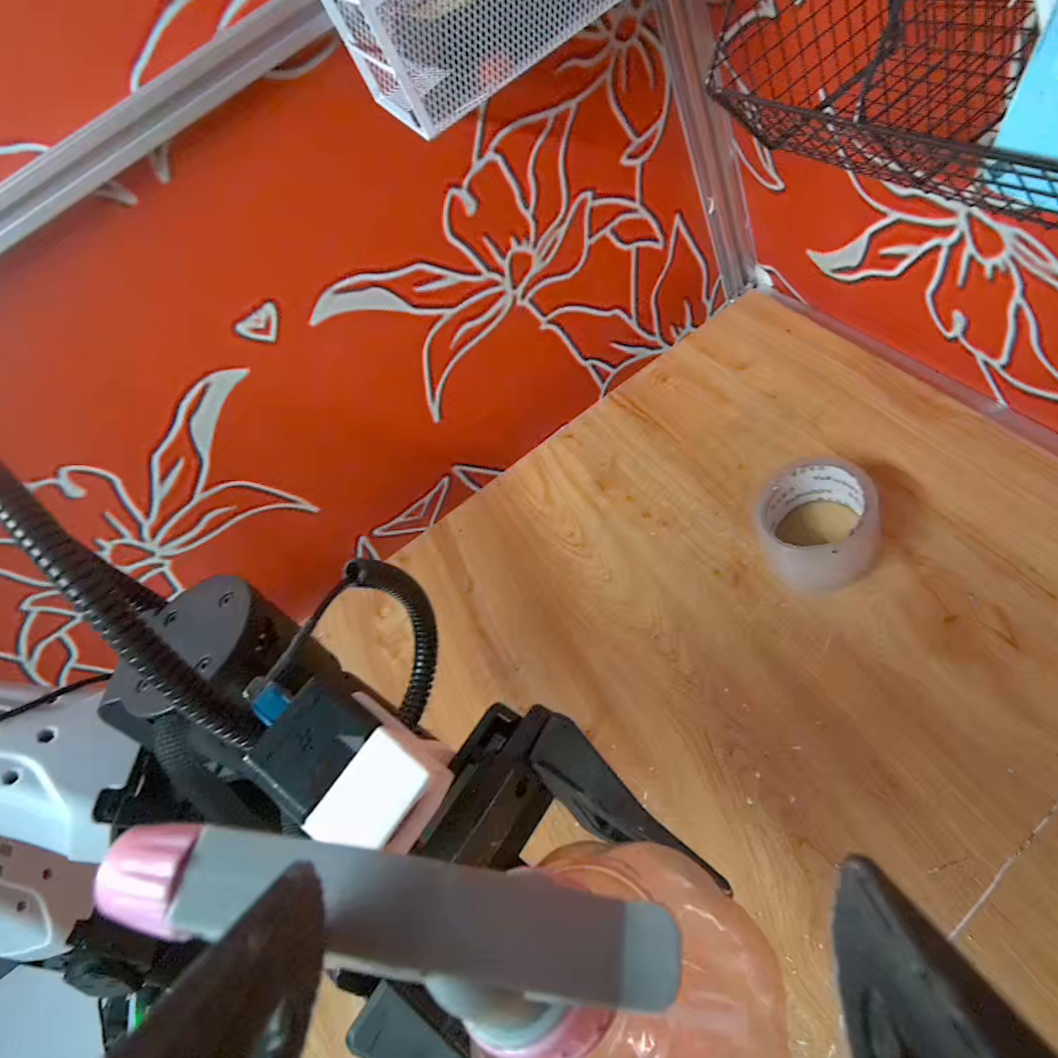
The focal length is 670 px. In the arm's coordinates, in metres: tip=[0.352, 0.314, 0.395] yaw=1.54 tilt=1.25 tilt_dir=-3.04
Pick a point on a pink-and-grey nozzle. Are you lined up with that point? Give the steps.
Pink-and-grey nozzle: pixel (432, 931)
Where the gripper would land if lowered straight down: (609, 918)
Gap right in the image ≈ -0.024 m
Gap up in the image ≈ -0.003 m
Image right, in the arm's axes = (cos(yaw), sin(yaw)) = (cos(1.54), sin(1.54)) = (0.031, 1.000)
Image up, in the arm's axes = (-sin(yaw), cos(yaw)) = (-1.000, 0.031)
Move = gap right × image right + gap up × image up = -0.024 × (0.031, 1.000) + (-0.003) × (-1.000, 0.031) = (0.002, -0.024) m
New position = tip + move = (0.352, 0.314) + (0.002, -0.024) = (0.354, 0.290) m
Length of the move = √(0.002² + (-0.024)²) = 0.024 m
Lined up (within 0.02 m)? 0.024 ≥ 0.02, so no
